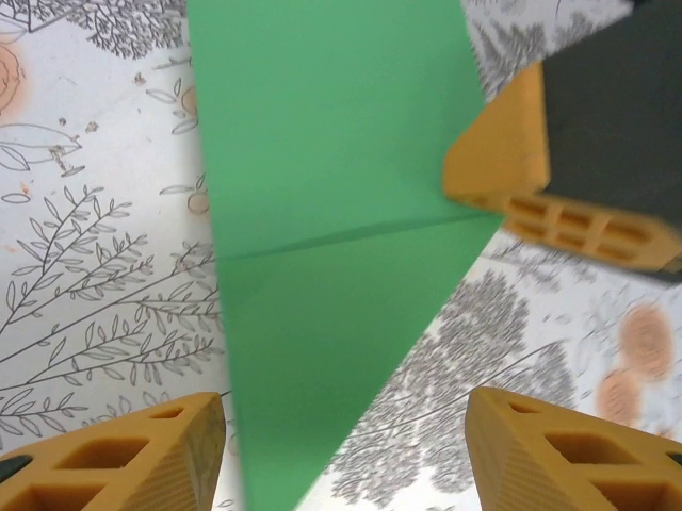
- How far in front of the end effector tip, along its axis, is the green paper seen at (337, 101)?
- About 0.084 m.
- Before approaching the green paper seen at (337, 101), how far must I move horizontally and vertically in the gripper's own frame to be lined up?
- 0.003 m to the left, then 0.058 m up.
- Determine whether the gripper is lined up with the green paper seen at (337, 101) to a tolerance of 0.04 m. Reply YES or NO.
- NO.
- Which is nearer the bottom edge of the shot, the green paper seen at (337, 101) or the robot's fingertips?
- The robot's fingertips.
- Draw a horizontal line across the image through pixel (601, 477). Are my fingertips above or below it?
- Above.
